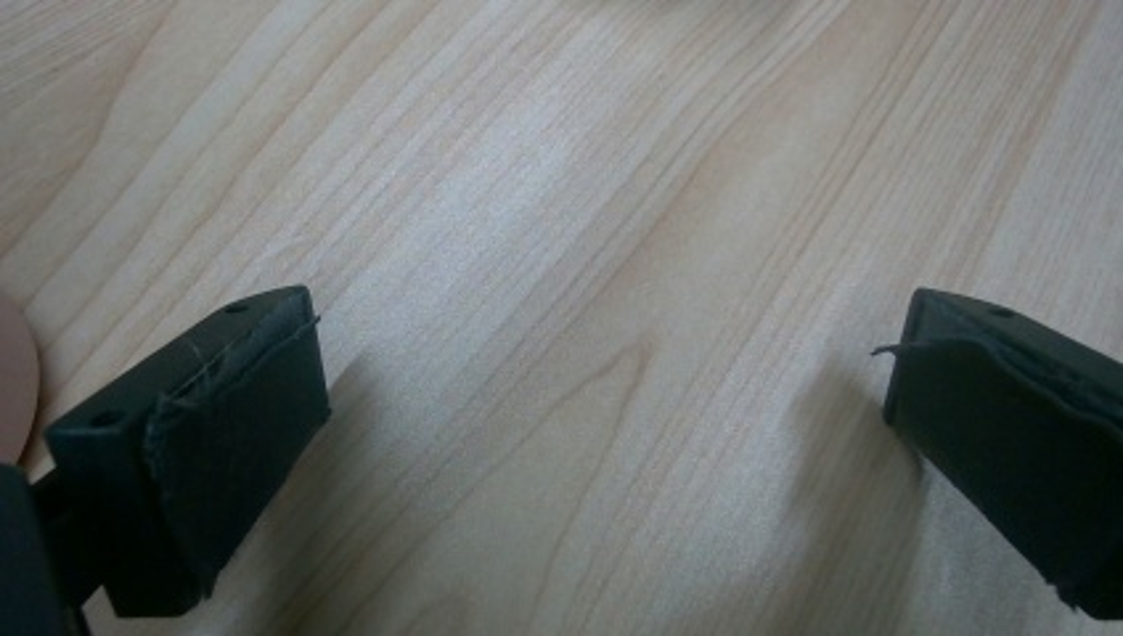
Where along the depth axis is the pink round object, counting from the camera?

Approx. 90 millimeters

